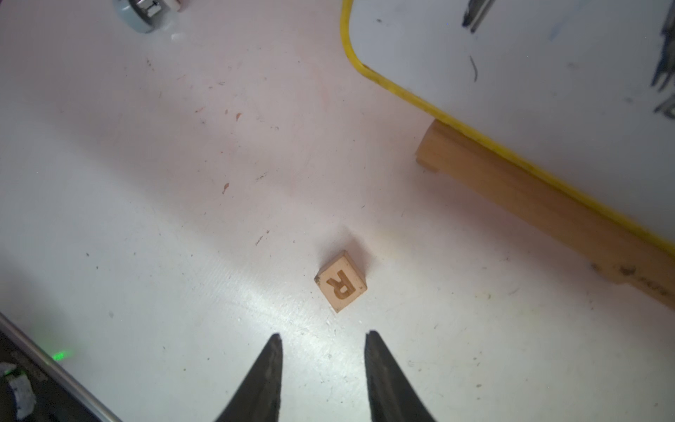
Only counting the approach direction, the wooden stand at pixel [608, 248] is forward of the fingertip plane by 5.5 cm.
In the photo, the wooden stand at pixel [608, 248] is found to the right of the gripper.
